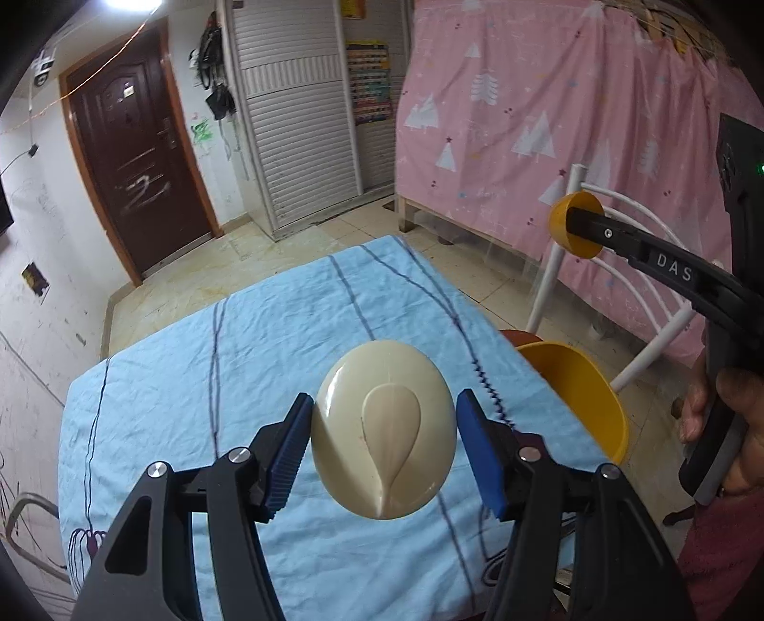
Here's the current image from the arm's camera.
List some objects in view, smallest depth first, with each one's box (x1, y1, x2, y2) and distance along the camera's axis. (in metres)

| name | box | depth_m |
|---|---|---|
| light blue tablecloth | [59, 237, 605, 621] | 0.275 |
| yellow plastic bucket | [517, 342, 629, 464] | 0.398 |

